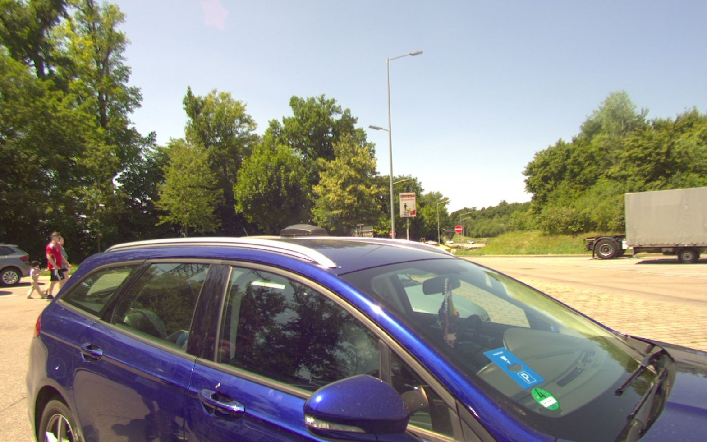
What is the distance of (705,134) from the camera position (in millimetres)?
40816

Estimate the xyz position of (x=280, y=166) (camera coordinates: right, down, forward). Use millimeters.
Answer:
(-5977, -4284, 36198)

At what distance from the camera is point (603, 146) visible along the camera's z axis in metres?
46.2

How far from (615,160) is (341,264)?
52.1 metres

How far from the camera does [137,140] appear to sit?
137 feet

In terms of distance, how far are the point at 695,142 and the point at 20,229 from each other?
161 ft

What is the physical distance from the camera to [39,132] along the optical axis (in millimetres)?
27924

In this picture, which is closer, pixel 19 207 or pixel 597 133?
pixel 19 207

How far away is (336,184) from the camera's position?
24.8 metres

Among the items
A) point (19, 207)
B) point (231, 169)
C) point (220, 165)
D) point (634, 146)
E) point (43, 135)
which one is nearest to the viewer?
point (19, 207)

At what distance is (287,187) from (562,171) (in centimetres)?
2944

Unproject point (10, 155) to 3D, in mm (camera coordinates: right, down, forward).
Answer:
(-19132, -3538, 23978)

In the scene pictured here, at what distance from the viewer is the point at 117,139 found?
3474 centimetres

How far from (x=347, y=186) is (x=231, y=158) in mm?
27725

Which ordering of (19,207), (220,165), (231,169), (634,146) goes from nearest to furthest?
(19,207) < (634,146) < (220,165) < (231,169)

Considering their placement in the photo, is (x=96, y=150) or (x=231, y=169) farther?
(x=231, y=169)

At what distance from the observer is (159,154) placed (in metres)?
41.0

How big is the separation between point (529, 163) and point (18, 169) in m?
46.6

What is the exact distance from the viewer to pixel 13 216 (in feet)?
76.3

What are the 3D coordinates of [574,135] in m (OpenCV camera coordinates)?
(24.02, -9.06, 51.30)

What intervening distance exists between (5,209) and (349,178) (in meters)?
18.6

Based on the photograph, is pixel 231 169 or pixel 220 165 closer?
pixel 220 165

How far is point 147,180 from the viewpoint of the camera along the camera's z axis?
38.5m
